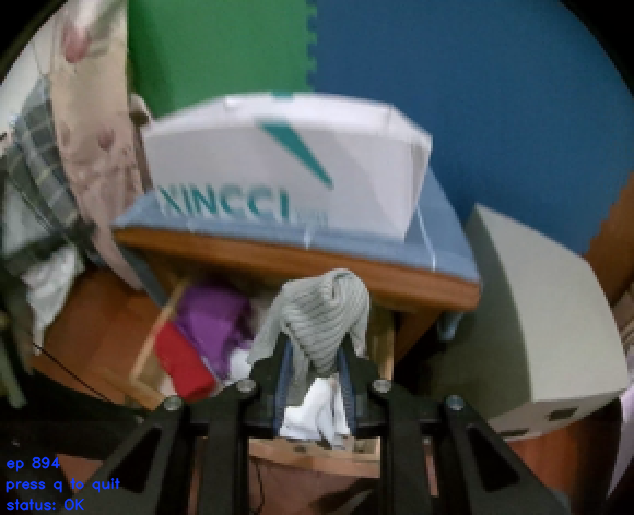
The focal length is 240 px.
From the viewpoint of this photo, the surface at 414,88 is 14.7in away.
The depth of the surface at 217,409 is 2.5in.
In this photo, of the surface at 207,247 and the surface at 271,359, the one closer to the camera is the surface at 271,359.
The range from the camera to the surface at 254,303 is 15.0in.
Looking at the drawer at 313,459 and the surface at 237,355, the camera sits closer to the drawer at 313,459.
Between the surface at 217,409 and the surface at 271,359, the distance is 1.3in.
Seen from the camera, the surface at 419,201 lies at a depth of 11.1in.
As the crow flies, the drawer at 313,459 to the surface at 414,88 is 25.9in.
